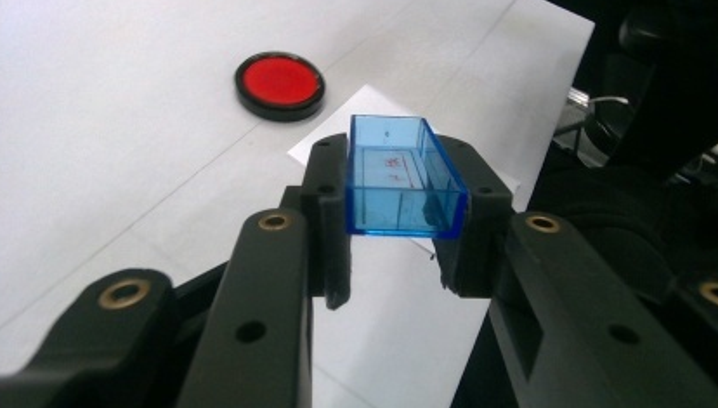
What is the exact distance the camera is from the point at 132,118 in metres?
0.26

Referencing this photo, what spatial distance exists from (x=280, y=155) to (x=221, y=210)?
0.06 m

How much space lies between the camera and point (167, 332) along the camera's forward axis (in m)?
0.06

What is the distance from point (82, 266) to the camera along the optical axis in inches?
7.71

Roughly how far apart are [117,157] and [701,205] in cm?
47.5

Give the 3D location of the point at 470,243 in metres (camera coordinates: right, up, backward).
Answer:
(0.026, -0.009, -0.087)

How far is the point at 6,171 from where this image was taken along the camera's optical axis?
21.7 cm

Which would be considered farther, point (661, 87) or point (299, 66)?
point (661, 87)

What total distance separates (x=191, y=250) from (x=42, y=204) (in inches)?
3.41

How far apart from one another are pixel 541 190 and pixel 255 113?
0.812ft

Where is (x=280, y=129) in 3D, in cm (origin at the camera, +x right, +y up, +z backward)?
(-5.8, 5.5, -27.9)

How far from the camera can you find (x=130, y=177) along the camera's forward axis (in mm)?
231

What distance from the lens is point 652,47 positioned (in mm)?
350

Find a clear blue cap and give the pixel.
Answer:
[403,181]

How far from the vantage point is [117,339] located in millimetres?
49

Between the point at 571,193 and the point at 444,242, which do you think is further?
the point at 571,193

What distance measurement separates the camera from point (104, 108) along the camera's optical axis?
0.842 ft
